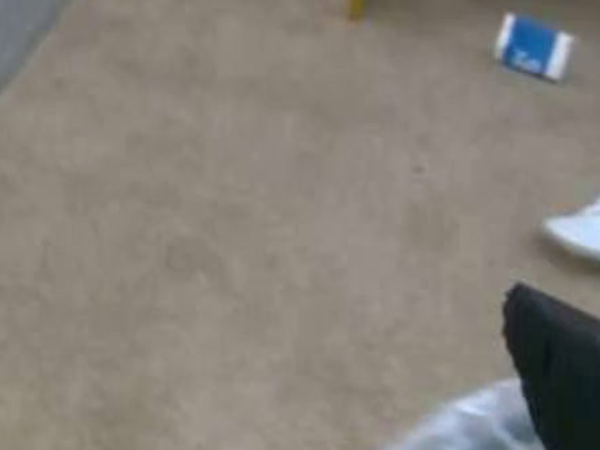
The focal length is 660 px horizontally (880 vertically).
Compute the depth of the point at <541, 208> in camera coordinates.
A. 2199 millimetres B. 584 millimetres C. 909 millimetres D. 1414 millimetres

C. 909 millimetres

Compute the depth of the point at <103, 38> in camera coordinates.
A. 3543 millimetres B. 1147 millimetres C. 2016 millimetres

B. 1147 millimetres

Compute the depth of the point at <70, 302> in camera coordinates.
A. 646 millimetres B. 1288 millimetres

A. 646 millimetres

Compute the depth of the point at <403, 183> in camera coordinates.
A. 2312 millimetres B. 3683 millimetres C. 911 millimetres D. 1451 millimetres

C. 911 millimetres

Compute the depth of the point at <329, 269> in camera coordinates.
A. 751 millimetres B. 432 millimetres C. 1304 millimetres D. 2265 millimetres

A. 751 millimetres

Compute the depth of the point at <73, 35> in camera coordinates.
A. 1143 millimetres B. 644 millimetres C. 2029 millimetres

A. 1143 millimetres

